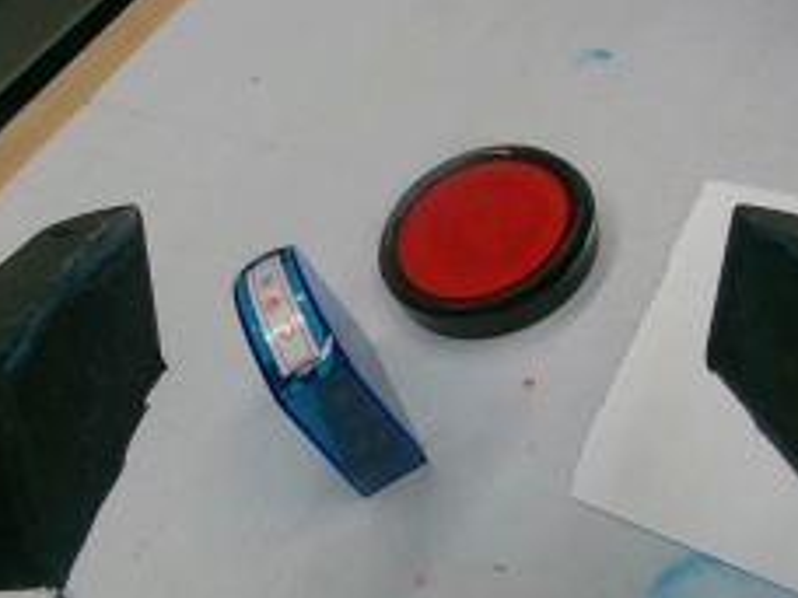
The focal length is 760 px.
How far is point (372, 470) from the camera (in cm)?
20.4
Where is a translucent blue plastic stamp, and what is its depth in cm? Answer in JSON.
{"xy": [309, 344], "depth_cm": 17.6}
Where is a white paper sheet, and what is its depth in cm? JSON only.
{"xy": [680, 470], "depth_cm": 18.4}
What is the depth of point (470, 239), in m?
0.237
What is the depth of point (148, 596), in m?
0.218
